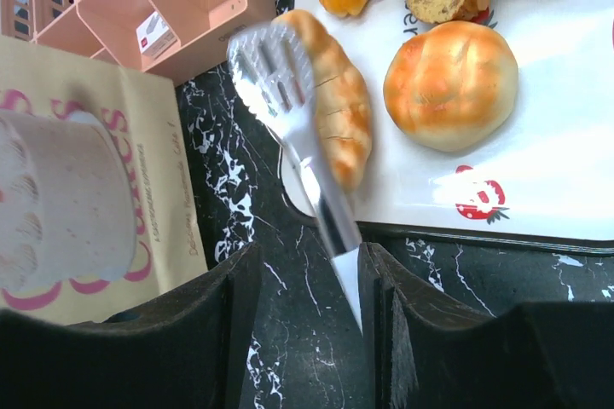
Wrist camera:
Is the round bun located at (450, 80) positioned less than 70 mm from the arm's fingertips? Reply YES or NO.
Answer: NO
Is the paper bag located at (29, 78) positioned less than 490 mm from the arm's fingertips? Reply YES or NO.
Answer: YES
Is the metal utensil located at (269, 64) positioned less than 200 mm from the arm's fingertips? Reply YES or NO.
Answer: YES
